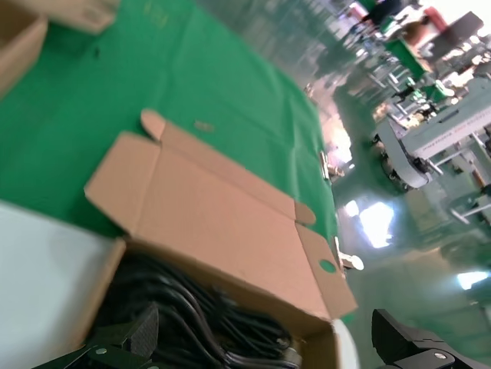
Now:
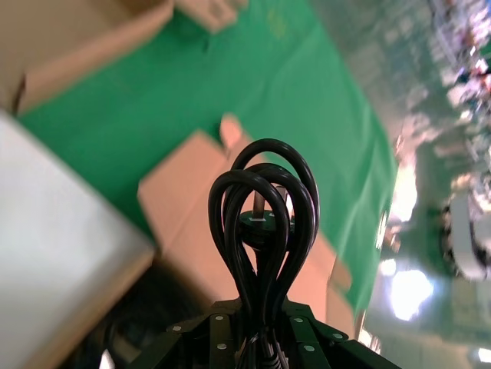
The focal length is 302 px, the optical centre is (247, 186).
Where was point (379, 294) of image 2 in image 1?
[352, 233]
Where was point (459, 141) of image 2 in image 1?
[365, 77]
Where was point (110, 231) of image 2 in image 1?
[75, 245]
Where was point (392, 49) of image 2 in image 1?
[276, 16]
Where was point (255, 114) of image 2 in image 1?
[170, 100]
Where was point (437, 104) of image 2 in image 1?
[335, 52]
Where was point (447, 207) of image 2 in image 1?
[376, 135]
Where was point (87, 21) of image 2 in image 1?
out of view
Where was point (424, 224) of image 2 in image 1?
[364, 157]
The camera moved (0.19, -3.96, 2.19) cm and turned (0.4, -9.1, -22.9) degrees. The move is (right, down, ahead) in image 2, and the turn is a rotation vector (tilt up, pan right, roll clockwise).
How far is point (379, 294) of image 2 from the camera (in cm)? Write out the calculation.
Same point in image 1: (352, 233)
Lens distortion: small
With the camera's turn undone = (352, 233) rotated by (-0.4, 9.1, 22.9) degrees = (379, 288)
Parallax in y = 288 - 294 = -6 px, too small to triangulate
Depth ~ 215.3 cm
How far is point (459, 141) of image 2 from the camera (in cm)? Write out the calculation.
Same point in image 1: (365, 77)
Lens distortion: small
With the camera's turn undone = (365, 77) rotated by (-0.4, 9.1, 22.9) degrees = (460, 139)
Parallax in y = 139 - 141 = -2 px, too small to triangulate
Depth ~ 459.5 cm
